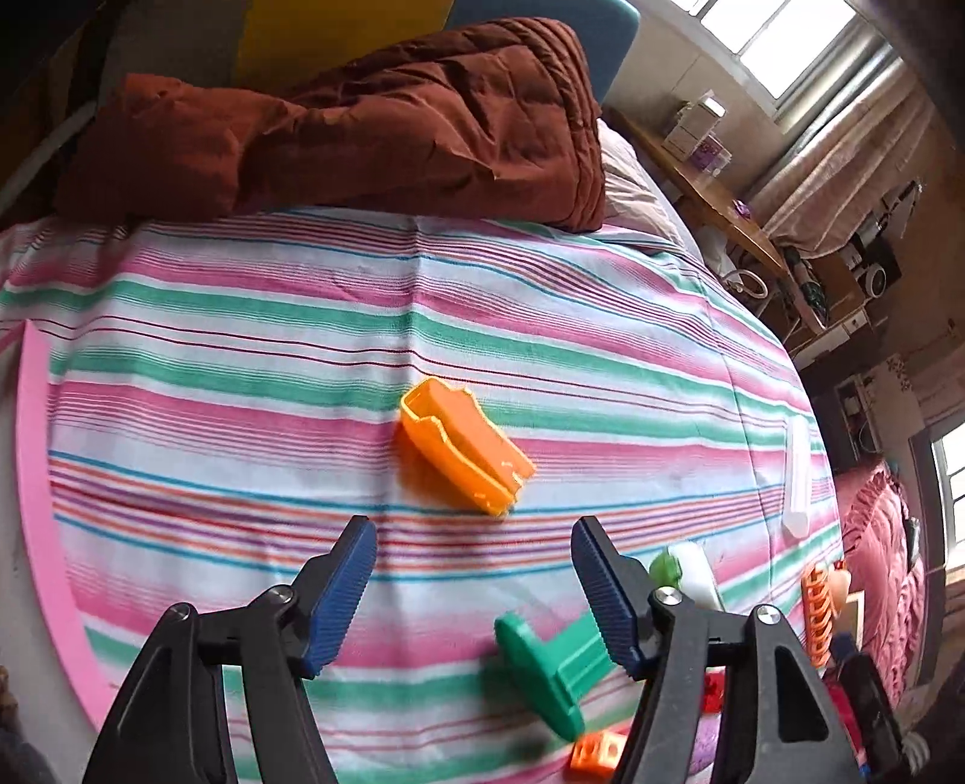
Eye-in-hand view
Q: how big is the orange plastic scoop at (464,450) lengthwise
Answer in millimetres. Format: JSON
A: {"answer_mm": 68}
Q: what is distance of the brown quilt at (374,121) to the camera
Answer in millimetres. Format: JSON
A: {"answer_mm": 171}
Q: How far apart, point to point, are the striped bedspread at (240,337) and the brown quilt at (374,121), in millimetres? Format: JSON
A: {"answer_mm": 157}
